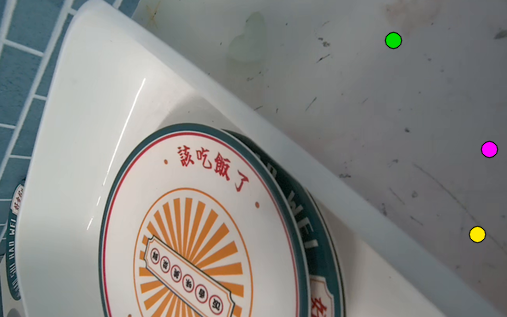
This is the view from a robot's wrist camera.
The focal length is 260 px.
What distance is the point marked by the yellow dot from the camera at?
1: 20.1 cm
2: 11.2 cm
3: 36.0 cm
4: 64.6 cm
2
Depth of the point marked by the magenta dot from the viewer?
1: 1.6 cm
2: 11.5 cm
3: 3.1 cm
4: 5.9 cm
2
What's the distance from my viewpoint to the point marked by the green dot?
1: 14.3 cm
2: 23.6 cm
1
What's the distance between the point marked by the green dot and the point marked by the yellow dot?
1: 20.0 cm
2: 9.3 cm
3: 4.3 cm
2
